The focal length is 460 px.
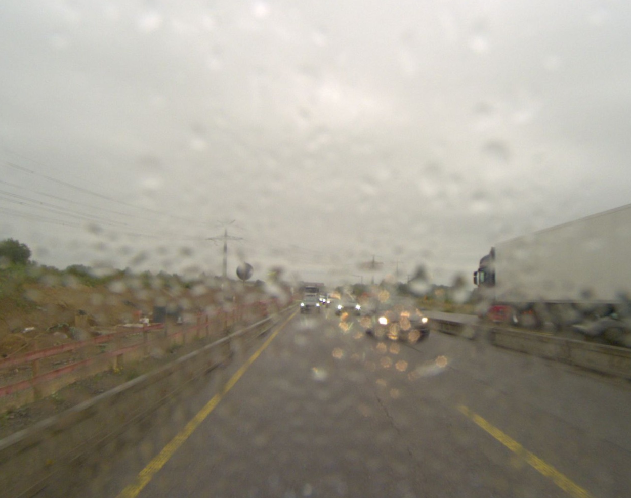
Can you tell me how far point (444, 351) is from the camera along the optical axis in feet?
41.5

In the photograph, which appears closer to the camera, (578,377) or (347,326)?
(578,377)

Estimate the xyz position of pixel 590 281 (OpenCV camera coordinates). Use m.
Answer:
(9.01, 1.12, 15.28)

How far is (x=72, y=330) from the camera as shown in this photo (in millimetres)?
43874

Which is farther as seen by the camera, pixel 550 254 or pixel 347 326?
pixel 347 326

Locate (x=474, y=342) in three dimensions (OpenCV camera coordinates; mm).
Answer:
(4984, 2989, 14334)

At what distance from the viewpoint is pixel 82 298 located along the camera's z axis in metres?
59.9

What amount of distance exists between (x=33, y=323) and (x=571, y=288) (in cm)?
4542

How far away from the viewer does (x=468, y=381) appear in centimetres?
833

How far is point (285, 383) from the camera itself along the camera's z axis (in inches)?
335

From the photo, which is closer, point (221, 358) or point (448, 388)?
point (448, 388)

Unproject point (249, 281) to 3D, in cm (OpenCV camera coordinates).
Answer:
(-291, 147, 2001)

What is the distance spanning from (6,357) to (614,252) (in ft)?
144

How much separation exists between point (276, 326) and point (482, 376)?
15.9 metres

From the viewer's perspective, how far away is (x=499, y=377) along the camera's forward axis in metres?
8.70

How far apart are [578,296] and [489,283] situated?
318 inches

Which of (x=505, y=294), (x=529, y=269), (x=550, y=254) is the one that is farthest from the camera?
(x=505, y=294)

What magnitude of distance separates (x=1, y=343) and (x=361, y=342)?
3744 cm

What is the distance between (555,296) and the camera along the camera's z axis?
684 inches

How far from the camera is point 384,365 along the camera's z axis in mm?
10328

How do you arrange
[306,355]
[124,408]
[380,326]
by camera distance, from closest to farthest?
[124,408]
[306,355]
[380,326]

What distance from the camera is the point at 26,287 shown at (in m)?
51.8

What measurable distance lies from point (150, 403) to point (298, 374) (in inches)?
153
